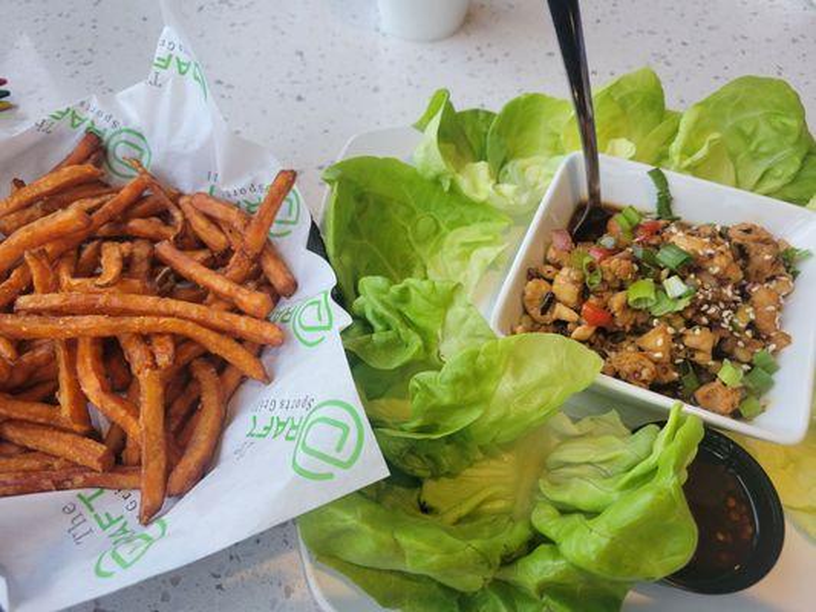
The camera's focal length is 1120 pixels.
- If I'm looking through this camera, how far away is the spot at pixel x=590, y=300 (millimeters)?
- 490 millimeters
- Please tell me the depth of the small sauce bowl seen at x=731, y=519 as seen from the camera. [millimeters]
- 447 millimeters
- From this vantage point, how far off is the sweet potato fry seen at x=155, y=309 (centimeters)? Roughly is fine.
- 48 centimeters
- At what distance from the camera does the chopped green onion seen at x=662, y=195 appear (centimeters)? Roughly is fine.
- 52 centimeters
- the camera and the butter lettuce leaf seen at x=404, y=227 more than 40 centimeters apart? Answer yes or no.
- yes
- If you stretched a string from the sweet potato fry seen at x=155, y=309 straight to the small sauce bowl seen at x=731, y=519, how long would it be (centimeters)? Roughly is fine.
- 25 centimeters
